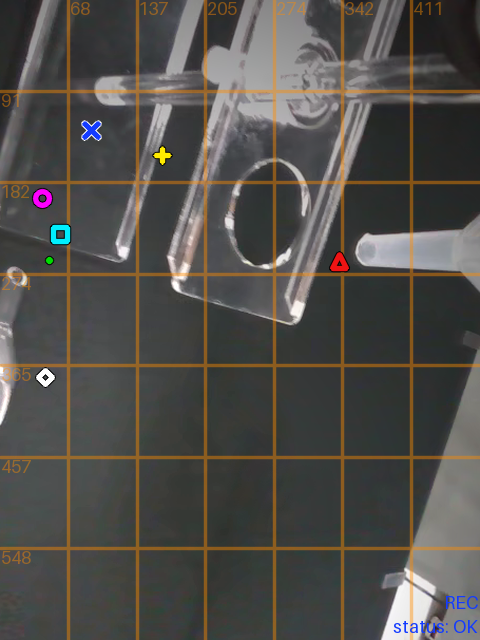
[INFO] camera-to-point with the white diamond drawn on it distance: 17.1 in
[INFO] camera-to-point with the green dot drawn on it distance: 16.3 in
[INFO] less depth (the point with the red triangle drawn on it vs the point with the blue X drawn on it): The point with the blue X drawn on it
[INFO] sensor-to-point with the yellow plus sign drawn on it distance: 17.7 in
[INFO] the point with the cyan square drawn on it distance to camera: 16.3 in
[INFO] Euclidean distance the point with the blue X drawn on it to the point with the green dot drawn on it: 3.4 in
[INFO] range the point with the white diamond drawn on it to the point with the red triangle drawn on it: 11.4 in
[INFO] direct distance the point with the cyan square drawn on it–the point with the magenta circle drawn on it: 1.0 in
